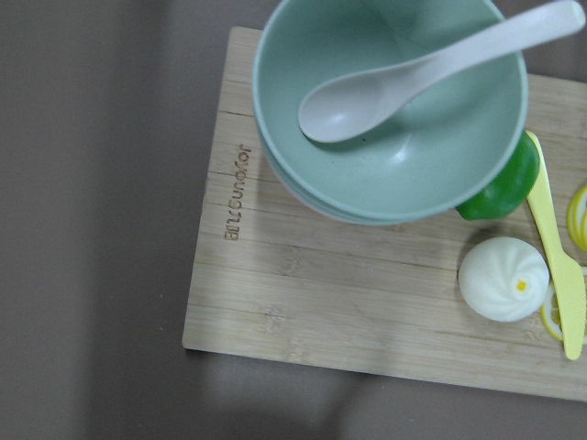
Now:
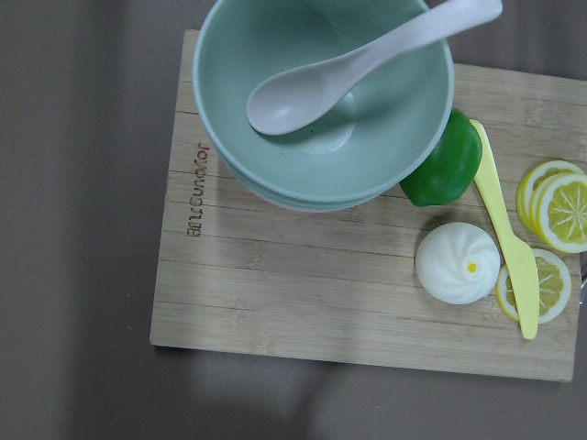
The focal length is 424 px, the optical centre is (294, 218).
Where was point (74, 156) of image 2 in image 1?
[111, 151]
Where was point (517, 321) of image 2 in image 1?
[561, 340]
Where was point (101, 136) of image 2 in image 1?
[139, 132]
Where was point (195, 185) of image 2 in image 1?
[235, 188]
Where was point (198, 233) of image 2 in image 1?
[236, 236]
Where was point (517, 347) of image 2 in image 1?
[559, 367]
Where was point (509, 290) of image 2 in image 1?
[554, 308]
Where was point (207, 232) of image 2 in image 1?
[245, 236]
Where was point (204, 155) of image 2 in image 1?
[245, 157]
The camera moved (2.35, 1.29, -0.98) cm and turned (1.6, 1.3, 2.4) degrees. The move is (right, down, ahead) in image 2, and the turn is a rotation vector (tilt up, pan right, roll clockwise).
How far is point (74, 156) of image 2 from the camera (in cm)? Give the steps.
In image 1: (111, 151)
Lens distortion: small
With the camera's turn undone = (111, 151) rotated by (-1.6, -1.3, -2.4) degrees = (98, 170)
Disparity in x = 98 − 74 = 24 px
Pixels from centre = 98 − 294 = -196 px
Depth = (focal length × move right − pixels from centre × move ahead) / disparity = (424 × 2.35 − (-196) × (-0.98)) / 24 = (996.4 − 192.08) / 24 = 804.32 / 24 = 33.5 cm
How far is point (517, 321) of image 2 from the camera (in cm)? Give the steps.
In image 1: (561, 340)
Lens distortion: small
With the camera's turn undone = (561, 340) rotated by (-1.6, -1.3, -2.4) degrees = (555, 340)
Disparity in x = 555 − 517 = 38 px
Pixels from centre = 555 − 294 = 261 px
Depth = (focal length × move right − pixels from centre × move ahead) / disparity = (424 × 2.35 − 261 × (-0.98)) / 38 = (996.4 − (-255.78)) / 38 = 1252.18 / 38 = 33.0 cm
